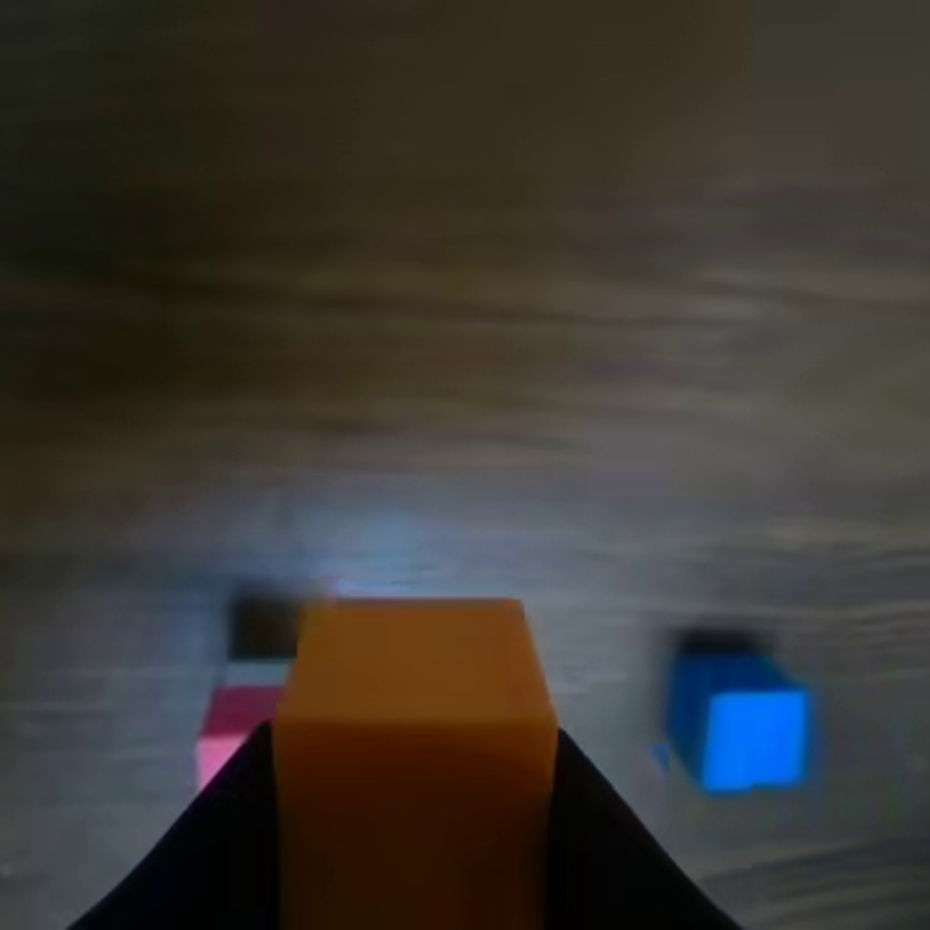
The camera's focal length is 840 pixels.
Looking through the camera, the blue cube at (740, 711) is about 20.8 centimetres away.
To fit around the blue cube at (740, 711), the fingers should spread 3.6 centimetres.
